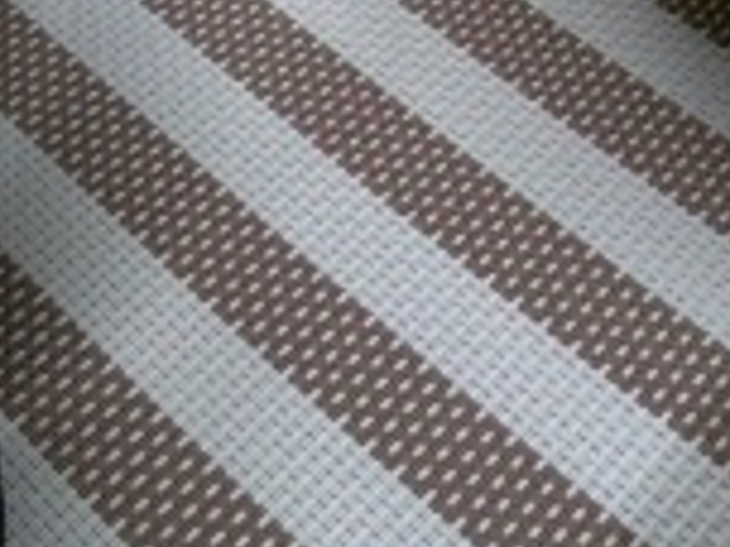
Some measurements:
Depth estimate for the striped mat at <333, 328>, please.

10.8 cm

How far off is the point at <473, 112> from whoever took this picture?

12.2 cm

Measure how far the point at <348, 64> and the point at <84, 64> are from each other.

3.2 cm

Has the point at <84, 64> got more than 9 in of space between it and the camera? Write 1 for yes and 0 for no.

0

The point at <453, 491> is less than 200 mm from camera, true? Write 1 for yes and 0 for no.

1

